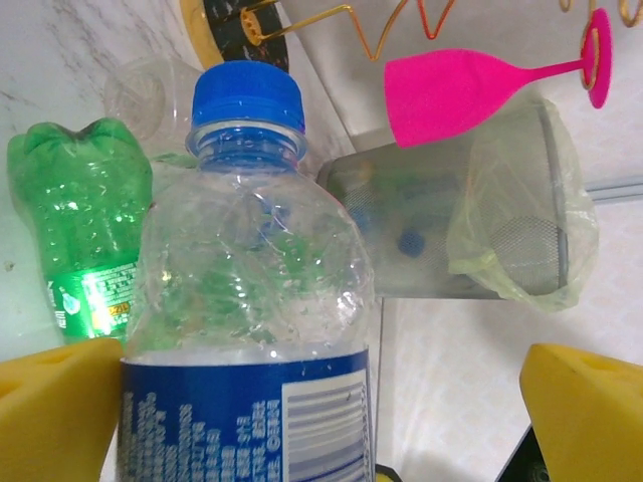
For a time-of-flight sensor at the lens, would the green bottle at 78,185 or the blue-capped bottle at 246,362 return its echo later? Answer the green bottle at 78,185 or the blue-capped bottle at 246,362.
The green bottle.
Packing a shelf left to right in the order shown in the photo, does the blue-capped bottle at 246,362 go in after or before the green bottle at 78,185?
After.
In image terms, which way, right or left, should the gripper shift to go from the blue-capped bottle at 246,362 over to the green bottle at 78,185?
Left.
